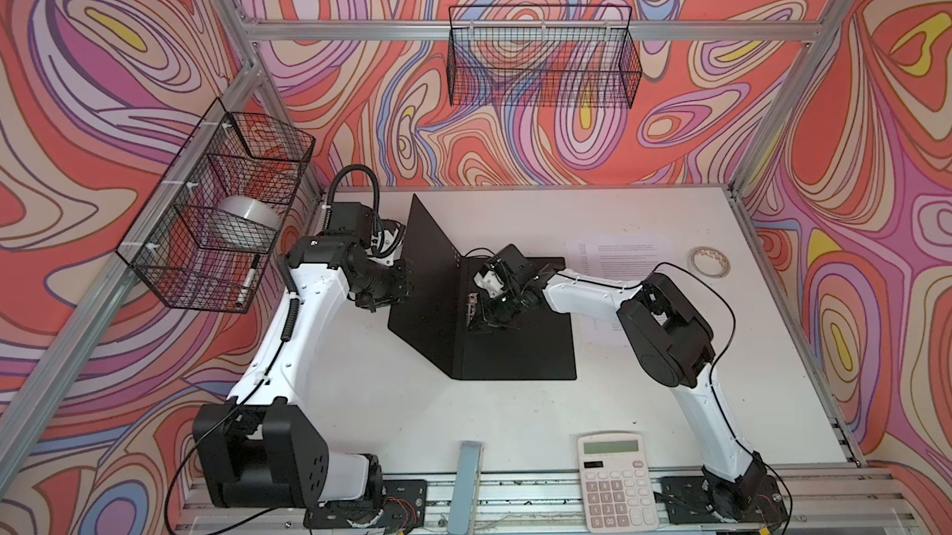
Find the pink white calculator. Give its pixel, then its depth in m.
(619, 495), 0.738 m
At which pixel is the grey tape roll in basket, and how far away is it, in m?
(240, 219), 0.706 m
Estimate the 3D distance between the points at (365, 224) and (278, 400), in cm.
30.1
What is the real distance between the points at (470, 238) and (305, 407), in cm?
71.0
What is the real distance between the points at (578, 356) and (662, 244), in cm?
38.8
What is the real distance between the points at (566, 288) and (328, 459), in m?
0.399
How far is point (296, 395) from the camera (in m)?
0.432
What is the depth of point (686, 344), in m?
0.580
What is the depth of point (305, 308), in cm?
49.6
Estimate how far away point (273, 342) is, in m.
0.463
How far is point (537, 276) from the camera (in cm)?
77.7
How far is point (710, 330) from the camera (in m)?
0.599
